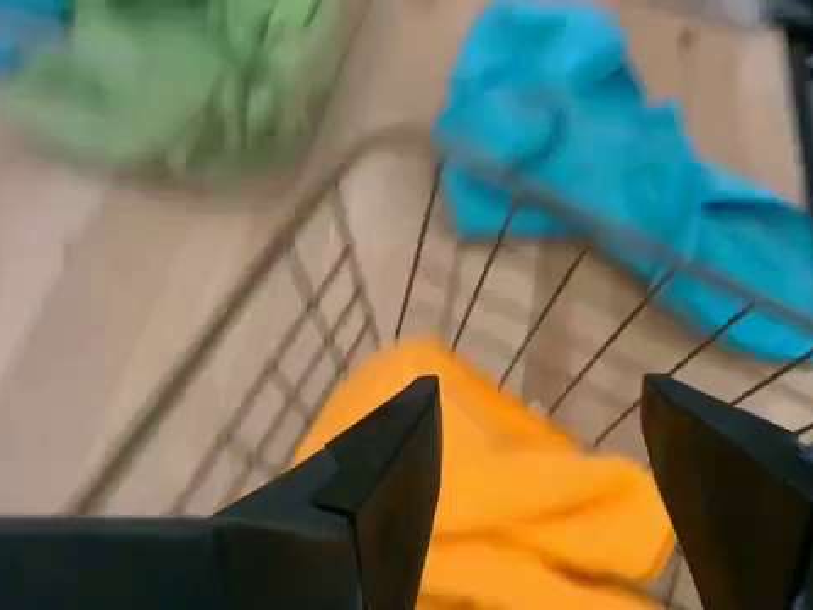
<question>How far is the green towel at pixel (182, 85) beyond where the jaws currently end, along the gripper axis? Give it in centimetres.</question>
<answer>18.9 centimeters</answer>
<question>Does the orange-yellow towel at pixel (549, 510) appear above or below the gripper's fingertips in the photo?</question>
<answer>below</answer>
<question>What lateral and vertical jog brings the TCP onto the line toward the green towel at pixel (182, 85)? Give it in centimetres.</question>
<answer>16.0 centimeters to the left; 6.8 centimeters up</answer>
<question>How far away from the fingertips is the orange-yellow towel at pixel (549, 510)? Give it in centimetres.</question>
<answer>13.1 centimeters</answer>
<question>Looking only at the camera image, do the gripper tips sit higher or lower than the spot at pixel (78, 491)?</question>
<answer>higher</answer>
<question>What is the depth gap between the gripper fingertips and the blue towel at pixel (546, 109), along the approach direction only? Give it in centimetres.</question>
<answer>24.9 centimeters</answer>
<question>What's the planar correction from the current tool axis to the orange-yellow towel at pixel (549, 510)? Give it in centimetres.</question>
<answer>1.4 centimeters to the right; 9.8 centimeters down</answer>
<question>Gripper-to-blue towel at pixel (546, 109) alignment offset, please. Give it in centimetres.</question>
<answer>2.3 centimeters to the right; 5.6 centimeters up</answer>
